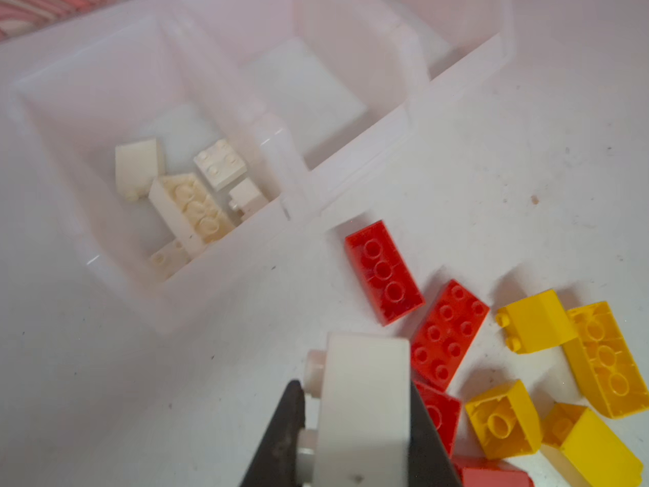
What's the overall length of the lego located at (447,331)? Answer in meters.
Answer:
Probably 0.067 meters.
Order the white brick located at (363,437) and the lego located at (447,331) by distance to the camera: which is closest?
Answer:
The white brick is closer.
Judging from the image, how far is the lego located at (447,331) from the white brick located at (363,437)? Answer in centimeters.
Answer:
Around 18.4 centimeters, point to point.
